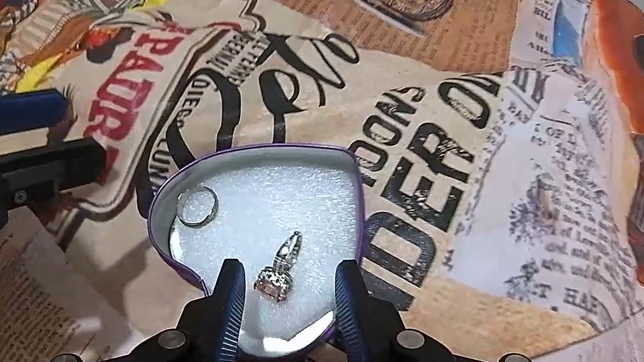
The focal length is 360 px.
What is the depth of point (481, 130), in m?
0.208
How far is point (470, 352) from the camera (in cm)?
12.9
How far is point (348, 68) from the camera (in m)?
0.275
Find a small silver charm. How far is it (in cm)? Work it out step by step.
Pixel: (275, 282)
Endpoints: (267, 296), (301, 236)
Size in the image = √((301 − 267)² + (296 − 236)²) = 69 px
True size ≈ 3.1 cm
Distance from the camera = focal length × true size ÷ size in the image = 360 × 3.1 ÷ 69 = 16.2 cm
